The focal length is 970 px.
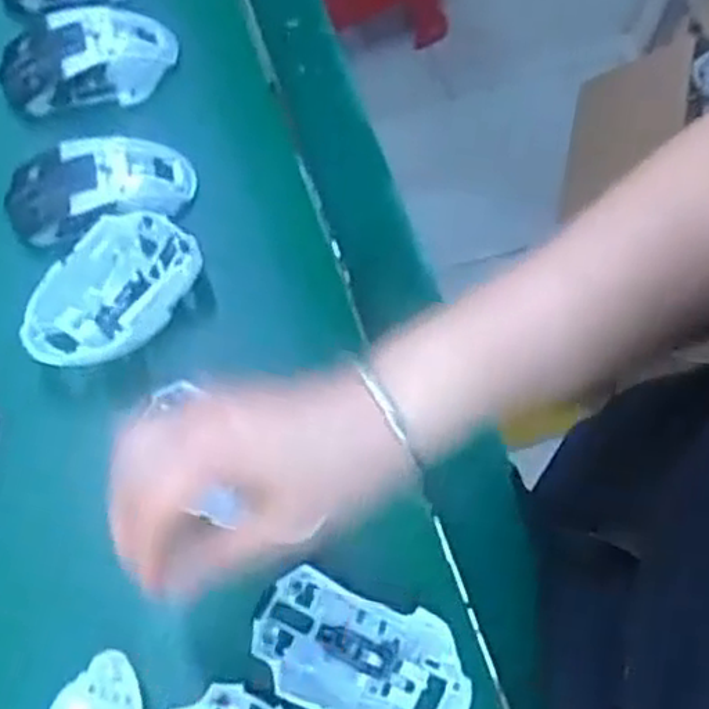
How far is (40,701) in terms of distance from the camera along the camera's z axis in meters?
0.561

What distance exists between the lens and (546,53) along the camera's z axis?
173.9 cm

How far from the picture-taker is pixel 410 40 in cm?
168.5

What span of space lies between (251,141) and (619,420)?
1.203 ft

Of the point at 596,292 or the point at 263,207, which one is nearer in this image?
the point at 596,292

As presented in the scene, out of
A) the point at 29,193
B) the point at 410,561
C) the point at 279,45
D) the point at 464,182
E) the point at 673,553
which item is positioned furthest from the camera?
the point at 464,182

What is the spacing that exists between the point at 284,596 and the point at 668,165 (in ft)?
0.894

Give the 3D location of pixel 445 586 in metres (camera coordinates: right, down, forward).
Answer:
(0.051, 0.132, 0.543)

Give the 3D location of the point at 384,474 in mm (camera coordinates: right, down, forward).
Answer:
(11, 45, 358)

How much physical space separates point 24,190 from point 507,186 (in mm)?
1323

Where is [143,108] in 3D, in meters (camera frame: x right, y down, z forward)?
(-0.144, -0.166, 0.675)

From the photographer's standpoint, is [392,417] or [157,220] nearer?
[392,417]

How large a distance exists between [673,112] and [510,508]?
3.325 ft

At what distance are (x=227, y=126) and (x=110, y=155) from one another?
0.336ft

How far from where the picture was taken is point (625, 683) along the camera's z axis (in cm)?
35.9

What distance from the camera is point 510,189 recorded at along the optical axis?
1.828 m

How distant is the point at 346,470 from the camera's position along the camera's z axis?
0.355m

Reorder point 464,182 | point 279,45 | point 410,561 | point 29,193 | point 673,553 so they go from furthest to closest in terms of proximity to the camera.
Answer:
point 464,182
point 279,45
point 29,193
point 410,561
point 673,553

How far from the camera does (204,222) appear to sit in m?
0.630

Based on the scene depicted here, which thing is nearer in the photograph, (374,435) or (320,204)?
(374,435)

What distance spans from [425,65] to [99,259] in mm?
1237

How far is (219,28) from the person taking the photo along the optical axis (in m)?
0.712

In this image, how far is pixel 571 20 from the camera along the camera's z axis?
5.754 feet
